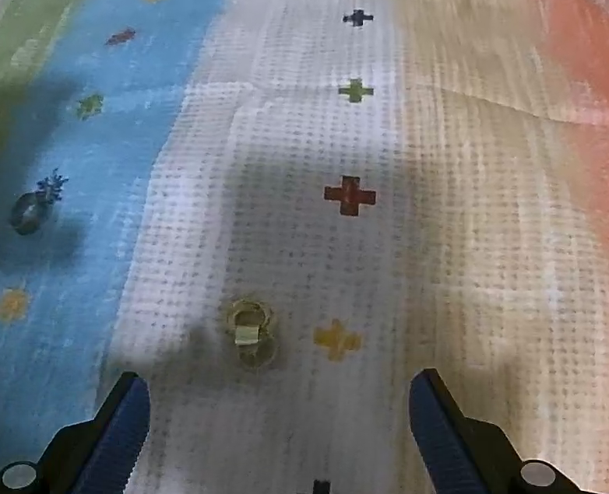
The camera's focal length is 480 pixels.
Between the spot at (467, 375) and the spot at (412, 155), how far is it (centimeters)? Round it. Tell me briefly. The spot at (412, 155) and the spot at (467, 375) sit about 9 centimeters from each other.
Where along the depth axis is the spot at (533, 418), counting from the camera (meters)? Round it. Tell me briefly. Looking through the camera, the spot at (533, 418) is about 0.15 meters away.
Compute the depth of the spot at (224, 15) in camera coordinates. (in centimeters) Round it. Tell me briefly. The spot at (224, 15) has a depth from the camera of 26 centimeters.
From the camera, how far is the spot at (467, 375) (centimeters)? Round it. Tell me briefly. The spot at (467, 375) has a depth from the camera of 16 centimeters.
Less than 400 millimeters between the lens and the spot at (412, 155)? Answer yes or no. Yes.
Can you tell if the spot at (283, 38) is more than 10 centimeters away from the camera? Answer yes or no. Yes.
